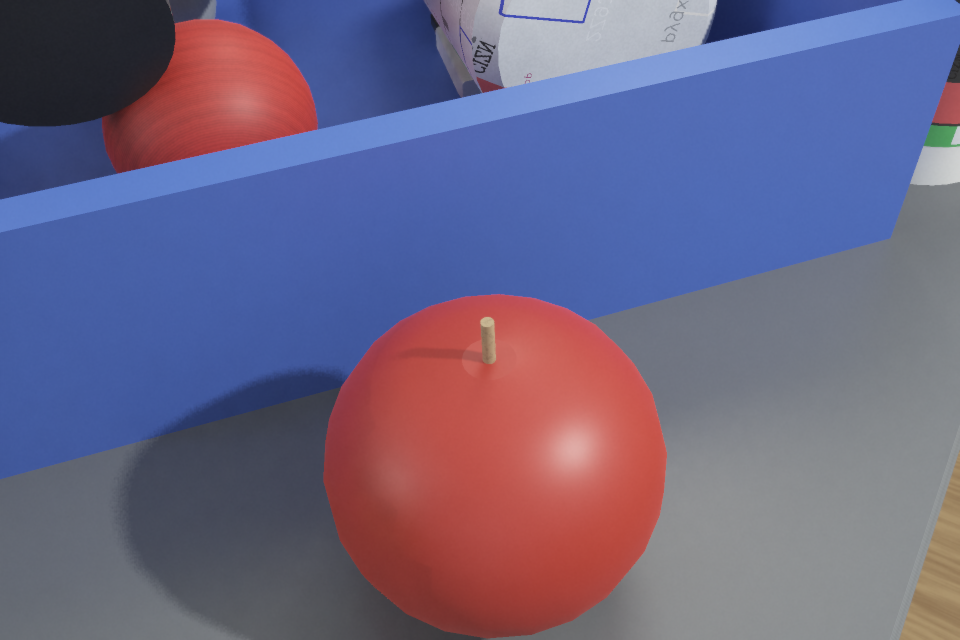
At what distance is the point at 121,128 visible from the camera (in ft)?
0.880

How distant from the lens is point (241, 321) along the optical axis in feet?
0.779

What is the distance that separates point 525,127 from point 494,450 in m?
0.084

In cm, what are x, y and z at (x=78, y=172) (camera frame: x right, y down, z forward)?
(-13.5, -5.0, 33.0)

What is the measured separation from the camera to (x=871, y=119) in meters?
0.257

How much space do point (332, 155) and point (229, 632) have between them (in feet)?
0.355

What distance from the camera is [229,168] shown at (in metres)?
0.211

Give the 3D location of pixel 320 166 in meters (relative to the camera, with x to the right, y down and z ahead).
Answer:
(-0.035, -0.033, 0.213)

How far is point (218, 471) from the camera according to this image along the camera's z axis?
0.248 m

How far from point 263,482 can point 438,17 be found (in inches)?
6.37

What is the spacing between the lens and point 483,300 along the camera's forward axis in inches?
7.89

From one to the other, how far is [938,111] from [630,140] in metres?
0.117

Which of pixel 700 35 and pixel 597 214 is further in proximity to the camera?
pixel 700 35

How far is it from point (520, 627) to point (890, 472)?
109 millimetres

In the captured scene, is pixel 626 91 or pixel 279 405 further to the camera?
pixel 279 405

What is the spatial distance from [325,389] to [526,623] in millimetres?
101

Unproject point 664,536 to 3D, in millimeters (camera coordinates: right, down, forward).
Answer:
(43, 51, 230)

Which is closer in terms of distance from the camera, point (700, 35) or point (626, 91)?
point (626, 91)

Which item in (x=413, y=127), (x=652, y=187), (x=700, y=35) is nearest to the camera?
(x=413, y=127)

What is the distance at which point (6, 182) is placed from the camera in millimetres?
328

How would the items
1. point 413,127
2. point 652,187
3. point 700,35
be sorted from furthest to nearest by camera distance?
point 700,35
point 652,187
point 413,127

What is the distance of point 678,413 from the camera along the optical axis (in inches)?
10.03

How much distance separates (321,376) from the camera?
0.854ft
